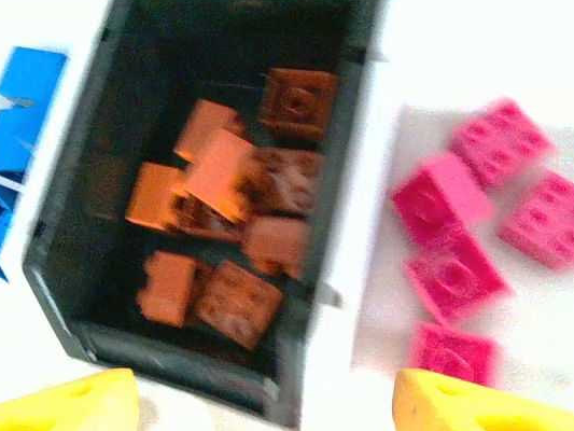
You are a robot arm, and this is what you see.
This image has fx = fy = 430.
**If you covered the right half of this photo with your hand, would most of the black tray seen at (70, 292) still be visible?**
yes

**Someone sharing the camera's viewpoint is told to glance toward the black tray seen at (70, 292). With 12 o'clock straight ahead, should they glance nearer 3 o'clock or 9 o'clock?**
9 o'clock

